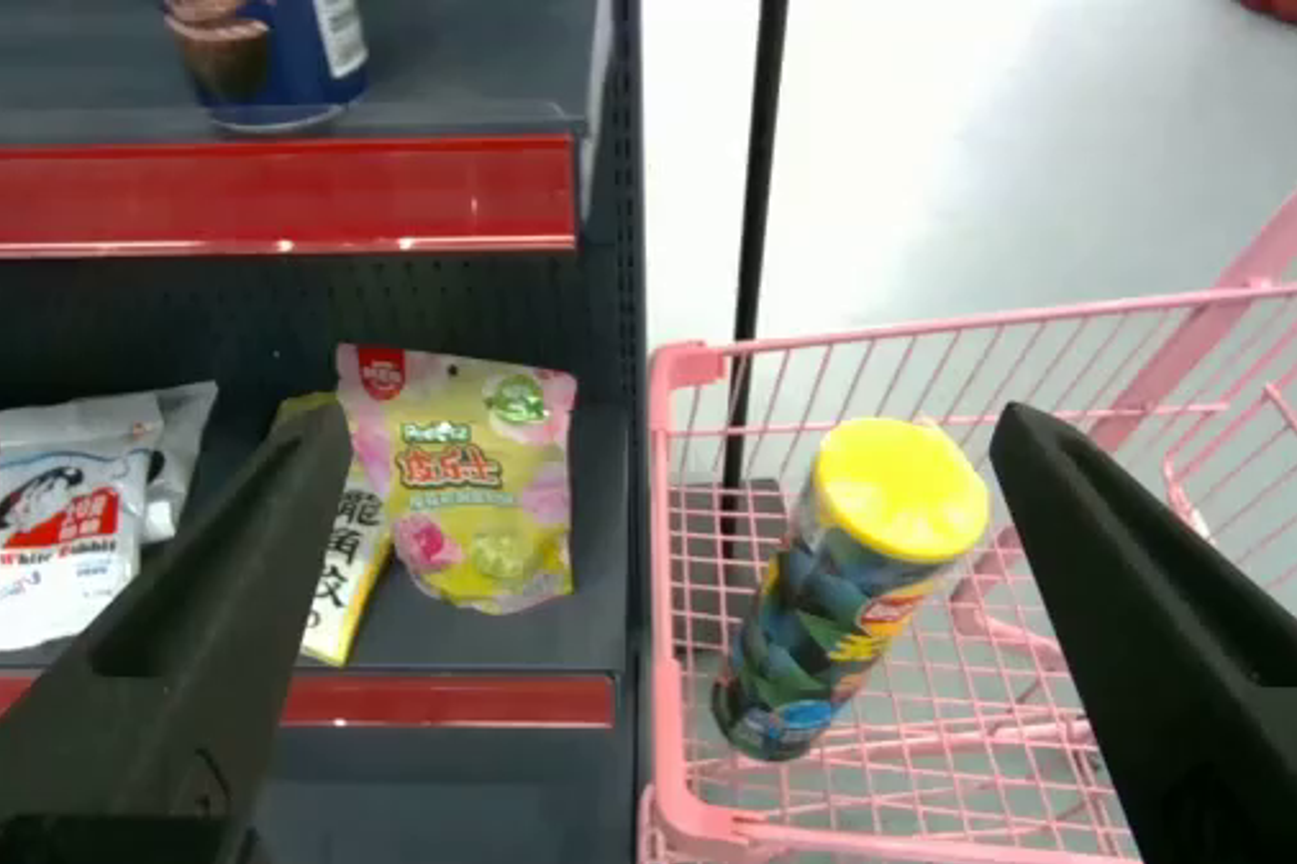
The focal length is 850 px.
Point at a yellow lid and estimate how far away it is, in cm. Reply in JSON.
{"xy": [903, 498], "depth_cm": 32.0}
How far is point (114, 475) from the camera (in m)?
0.697
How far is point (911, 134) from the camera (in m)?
2.168
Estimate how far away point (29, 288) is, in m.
0.734
